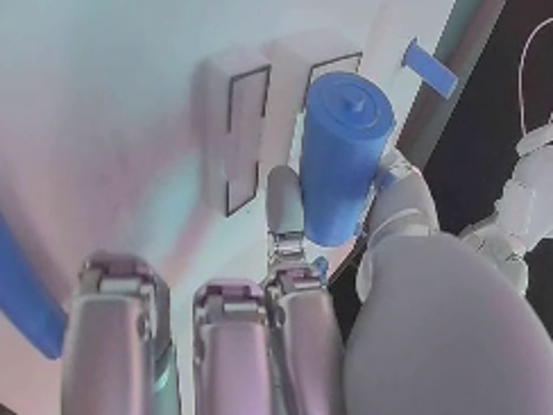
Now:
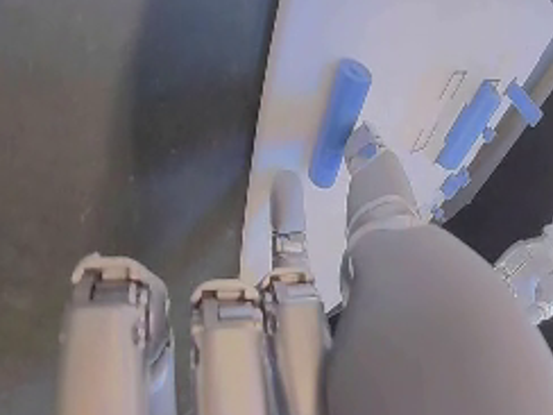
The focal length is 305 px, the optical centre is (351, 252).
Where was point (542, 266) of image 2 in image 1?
[499, 251]
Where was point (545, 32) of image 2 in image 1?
out of view
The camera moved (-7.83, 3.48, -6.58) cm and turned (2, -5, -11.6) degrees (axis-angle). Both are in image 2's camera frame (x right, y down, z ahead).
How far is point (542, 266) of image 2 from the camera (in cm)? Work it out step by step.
In image 1: (499, 251)
Lens distortion: too large to triangulate
Depth ≈ 40.6 cm
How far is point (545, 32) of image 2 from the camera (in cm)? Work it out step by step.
In image 1: out of view, so can't triangulate
Depth ≈ 26.7 cm
